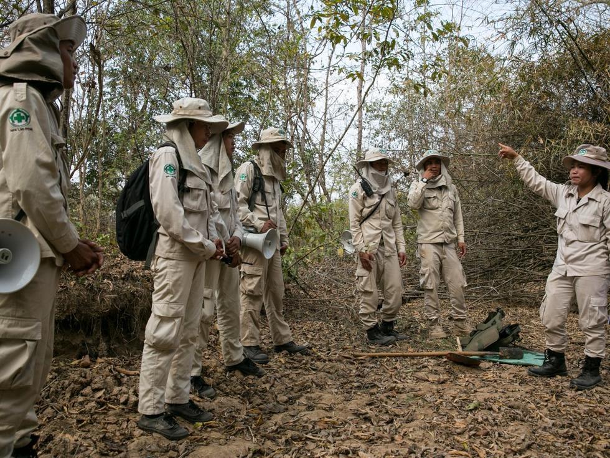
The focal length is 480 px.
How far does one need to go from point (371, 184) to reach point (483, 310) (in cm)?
330

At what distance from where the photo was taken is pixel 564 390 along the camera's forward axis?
13.9ft

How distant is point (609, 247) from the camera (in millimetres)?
4250

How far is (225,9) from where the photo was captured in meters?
7.58

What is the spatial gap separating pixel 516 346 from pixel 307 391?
2.81m

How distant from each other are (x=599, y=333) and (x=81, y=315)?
4693mm

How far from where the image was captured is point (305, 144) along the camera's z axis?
27.7 feet

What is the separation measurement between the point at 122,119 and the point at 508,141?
7.28 m

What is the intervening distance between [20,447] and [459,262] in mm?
4900

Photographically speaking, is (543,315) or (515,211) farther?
(515,211)

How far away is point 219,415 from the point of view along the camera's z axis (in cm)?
364

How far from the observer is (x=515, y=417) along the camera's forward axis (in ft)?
12.0

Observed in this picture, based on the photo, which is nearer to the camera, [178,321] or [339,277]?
[178,321]

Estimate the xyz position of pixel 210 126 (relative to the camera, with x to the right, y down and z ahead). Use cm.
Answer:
(-69, -75, 351)

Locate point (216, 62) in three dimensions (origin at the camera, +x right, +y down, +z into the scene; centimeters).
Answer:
(-132, -249, 722)

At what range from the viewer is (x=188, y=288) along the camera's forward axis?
3.20 metres

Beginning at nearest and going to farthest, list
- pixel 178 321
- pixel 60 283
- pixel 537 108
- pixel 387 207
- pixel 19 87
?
pixel 19 87 → pixel 178 321 → pixel 60 283 → pixel 387 207 → pixel 537 108

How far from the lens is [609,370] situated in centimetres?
466

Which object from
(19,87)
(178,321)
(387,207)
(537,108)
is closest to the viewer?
(19,87)

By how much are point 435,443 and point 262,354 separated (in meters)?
2.08

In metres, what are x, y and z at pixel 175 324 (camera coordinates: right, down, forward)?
(-0.83, 0.61, 3.10)

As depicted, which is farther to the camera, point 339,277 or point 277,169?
point 339,277

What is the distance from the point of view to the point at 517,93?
6914 millimetres
